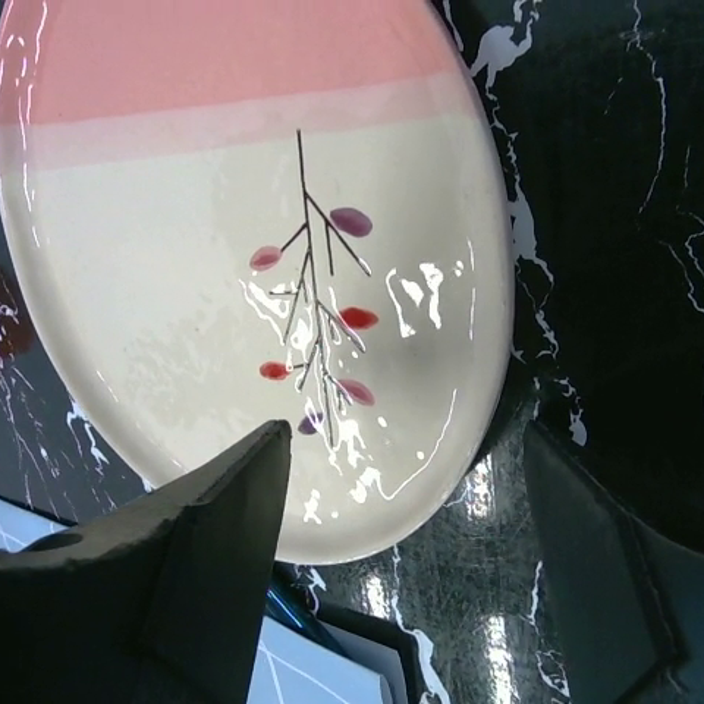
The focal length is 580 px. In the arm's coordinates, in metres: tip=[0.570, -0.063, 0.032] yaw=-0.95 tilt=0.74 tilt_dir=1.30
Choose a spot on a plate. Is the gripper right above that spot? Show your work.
Plate: pixel (251, 189)
Where the gripper would land: (424, 418)
Error right in the picture: about -0.055 m
Error up in the picture: about 0.060 m
Picture right, in the arm's axes = (cos(yaw), sin(yaw)) = (cos(-0.95), sin(-0.95)) = (0.582, -0.813)
Picture up, in the arm's axes = (-sin(yaw), cos(yaw)) = (0.813, 0.582)
Move = error right * picture right + error up * picture up = -0.055 * (0.582, -0.813) + 0.060 * (0.813, 0.582) = (0.017, 0.080) m
Goal = tip + move = (0.570, -0.063) + (0.017, 0.080) = (0.587, 0.017) m
Distance to move = sqrt(0.017^2 + 0.080^2) = 0.082 m
Lined up (within 0.02 m)? 0.082 >= 0.02, so no
